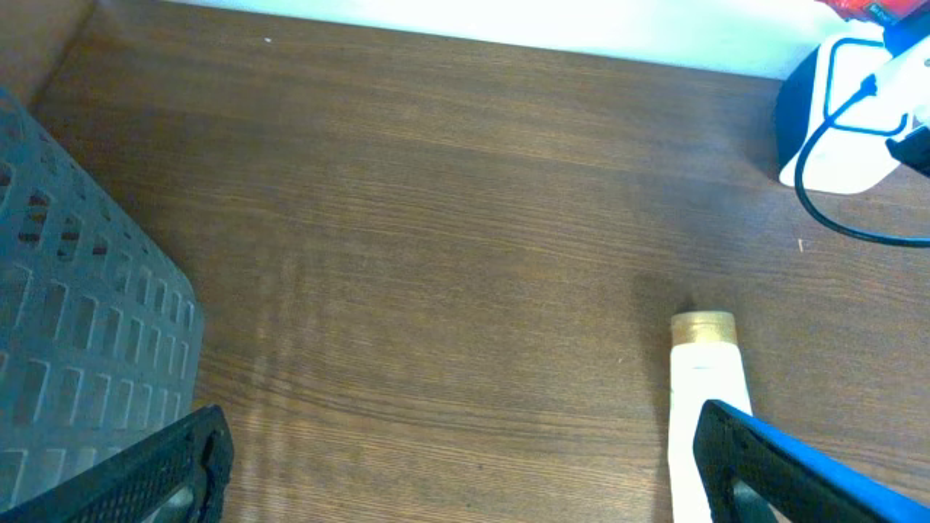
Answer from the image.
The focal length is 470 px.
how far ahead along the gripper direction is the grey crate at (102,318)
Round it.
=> 15 centimeters
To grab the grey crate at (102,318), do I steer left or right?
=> Left
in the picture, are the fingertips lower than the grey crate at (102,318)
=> Yes
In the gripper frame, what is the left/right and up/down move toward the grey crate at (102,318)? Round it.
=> 21 centimeters left; 7 centimeters down
